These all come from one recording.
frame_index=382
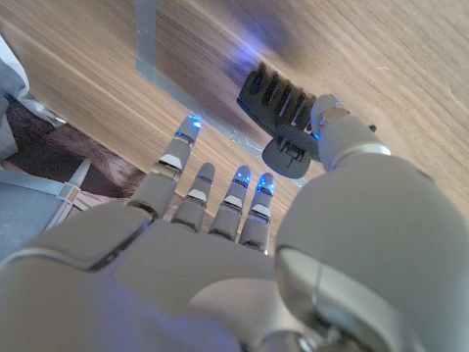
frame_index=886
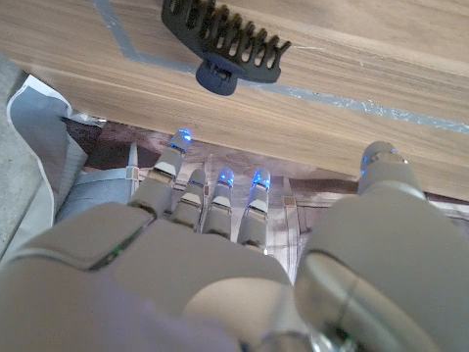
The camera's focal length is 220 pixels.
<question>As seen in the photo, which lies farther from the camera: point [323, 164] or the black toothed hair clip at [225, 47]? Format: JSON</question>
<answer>{"result": "point [323, 164]"}</answer>
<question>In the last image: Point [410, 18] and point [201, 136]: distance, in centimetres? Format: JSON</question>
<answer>{"result_cm": 38.9}</answer>
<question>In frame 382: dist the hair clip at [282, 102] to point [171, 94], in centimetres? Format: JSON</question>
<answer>{"result_cm": 14.1}</answer>
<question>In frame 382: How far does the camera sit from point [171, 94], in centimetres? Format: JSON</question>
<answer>{"result_cm": 25.2}</answer>
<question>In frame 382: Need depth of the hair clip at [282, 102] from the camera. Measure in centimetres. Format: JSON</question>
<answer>{"result_cm": 16.9}</answer>
